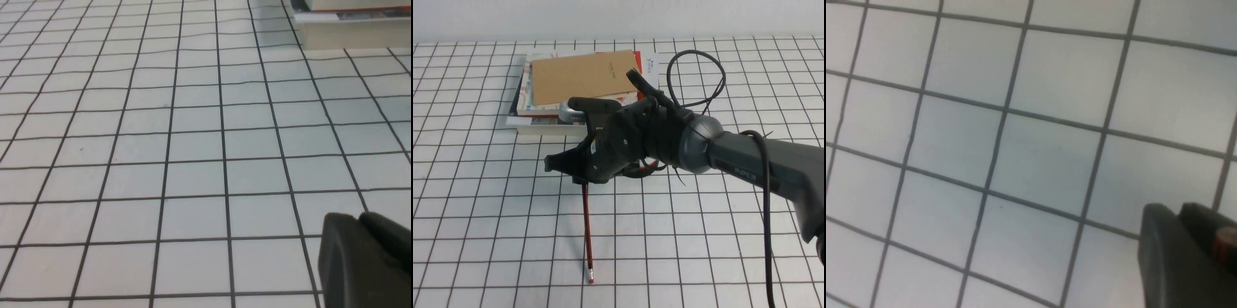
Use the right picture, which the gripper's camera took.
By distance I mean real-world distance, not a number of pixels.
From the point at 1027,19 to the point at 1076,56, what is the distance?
0.103 feet

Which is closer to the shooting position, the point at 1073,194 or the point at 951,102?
the point at 1073,194

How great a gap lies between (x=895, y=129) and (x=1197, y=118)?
15.2 cm

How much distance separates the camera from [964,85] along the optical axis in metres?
0.20

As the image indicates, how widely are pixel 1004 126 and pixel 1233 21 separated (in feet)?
0.35

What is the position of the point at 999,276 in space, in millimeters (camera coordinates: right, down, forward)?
(-13, 58, 189)

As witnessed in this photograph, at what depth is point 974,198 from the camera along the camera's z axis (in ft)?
0.64

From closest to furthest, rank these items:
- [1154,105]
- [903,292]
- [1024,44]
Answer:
[1154,105] < [1024,44] < [903,292]

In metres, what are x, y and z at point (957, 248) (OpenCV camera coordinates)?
(-0.035, 0.046, 0.198)

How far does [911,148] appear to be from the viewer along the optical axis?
0.21 meters

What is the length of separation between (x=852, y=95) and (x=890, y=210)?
0.234ft

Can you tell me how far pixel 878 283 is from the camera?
215 millimetres

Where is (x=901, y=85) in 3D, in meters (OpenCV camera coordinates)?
(-0.068, -0.040, 0.214)

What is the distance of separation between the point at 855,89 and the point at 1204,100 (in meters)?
0.18

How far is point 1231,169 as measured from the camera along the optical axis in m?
0.15

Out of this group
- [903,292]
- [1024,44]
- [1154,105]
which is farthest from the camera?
[903,292]

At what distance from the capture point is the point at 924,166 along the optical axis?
0.21 m

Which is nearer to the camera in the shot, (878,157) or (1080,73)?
(1080,73)

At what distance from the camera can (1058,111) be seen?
0.18m

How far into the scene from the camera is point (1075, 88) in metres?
0.18

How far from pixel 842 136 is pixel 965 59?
8.9 centimetres

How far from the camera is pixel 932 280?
20.3cm
